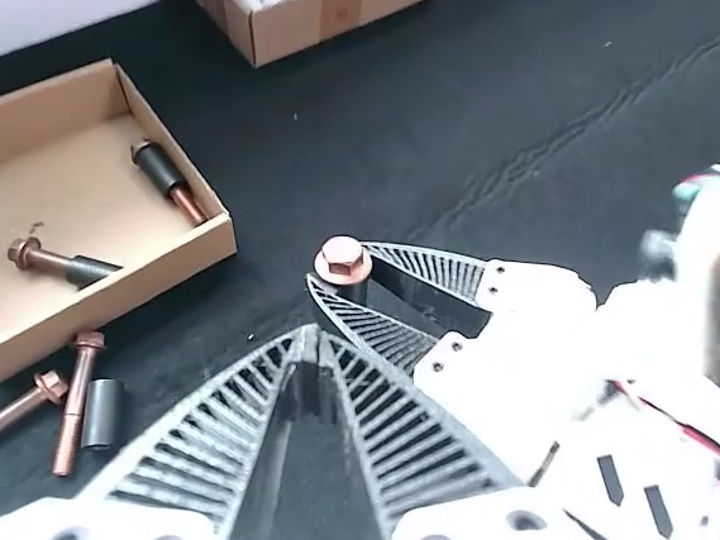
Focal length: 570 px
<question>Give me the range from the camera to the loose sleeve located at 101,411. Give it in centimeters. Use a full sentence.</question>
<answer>From the lens, the loose sleeve located at 101,411 is about 32.0 centimeters away.</answer>
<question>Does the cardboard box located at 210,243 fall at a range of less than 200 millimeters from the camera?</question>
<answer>no</answer>
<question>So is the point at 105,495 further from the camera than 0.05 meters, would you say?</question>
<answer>yes</answer>
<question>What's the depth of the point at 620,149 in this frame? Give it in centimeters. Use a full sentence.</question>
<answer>In camera coordinates, the point at 620,149 has a depth of 44.5 centimeters.</answer>
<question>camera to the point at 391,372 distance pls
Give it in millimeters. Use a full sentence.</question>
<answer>The distance from the camera to the point at 391,372 is 108 millimeters.</answer>
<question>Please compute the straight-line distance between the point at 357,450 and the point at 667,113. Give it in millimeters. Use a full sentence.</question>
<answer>The actual distance between the point at 357,450 and the point at 667,113 is close to 483 millimeters.</answer>
